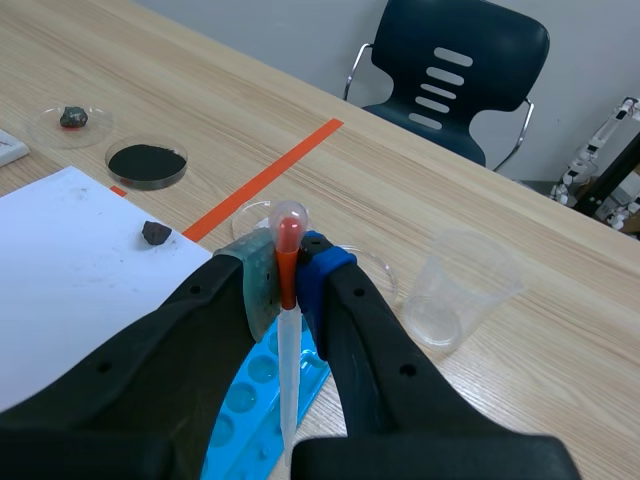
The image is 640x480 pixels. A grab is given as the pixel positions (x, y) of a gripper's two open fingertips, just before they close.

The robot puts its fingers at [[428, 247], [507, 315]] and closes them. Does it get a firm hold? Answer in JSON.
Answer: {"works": true}

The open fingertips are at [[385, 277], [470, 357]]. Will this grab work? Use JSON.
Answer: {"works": false, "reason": "misses"}

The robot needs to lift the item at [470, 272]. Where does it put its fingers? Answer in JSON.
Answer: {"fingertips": [[420, 253], [506, 316]]}

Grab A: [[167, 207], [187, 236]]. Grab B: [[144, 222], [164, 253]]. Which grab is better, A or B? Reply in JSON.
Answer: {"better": "B", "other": "misses"}

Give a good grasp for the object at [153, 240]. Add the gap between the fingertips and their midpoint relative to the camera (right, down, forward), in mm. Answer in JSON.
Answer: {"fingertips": [[131, 241], [184, 233]], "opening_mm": 49, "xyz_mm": [-166, 0, 387]}

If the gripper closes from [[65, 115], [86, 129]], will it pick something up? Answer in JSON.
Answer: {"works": true}

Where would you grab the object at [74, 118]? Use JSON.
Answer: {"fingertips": [[48, 124], [98, 117]]}

